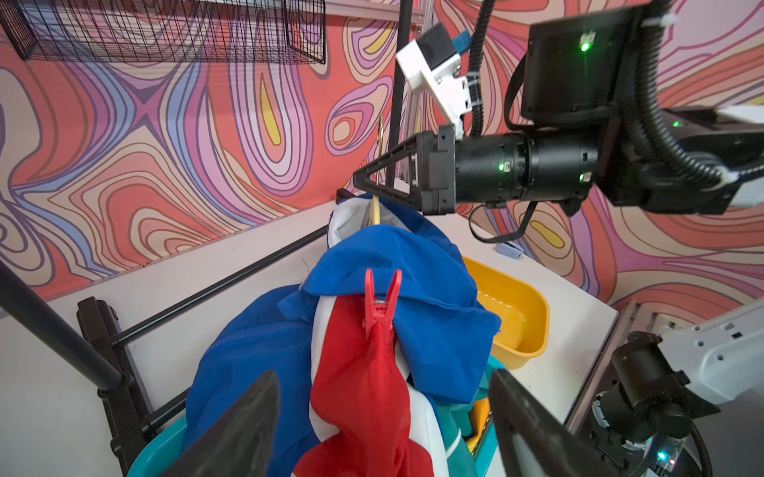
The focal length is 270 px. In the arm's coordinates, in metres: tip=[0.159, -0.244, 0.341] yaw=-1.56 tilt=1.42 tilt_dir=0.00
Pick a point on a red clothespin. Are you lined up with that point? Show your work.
Red clothespin: at (381, 305)
Going straight down, the gripper lands: below the picture
Error right in the picture ≈ 0.004 m
Error up in the picture ≈ 0.086 m
Picture right, in the arm's axes = (cos(yaw), sin(yaw)) = (cos(-1.56), sin(-1.56)) = (0.011, -1.000)
Picture up, in the arm's axes = (-sin(yaw), cos(yaw)) = (1.000, 0.011)
Move = error right × picture right + error up × picture up = 0.004 × (0.011, -1.000) + 0.086 × (1.000, 0.011) = (0.086, -0.003) m
Goal = tip + move = (0.159, -0.244) + (0.086, -0.003) = (0.245, -0.247) m
Length of the move = √(0.086² + (-0.003)²) = 0.086 m
Lined up (within 0.02 m)? 0.086 ≥ 0.02, so no
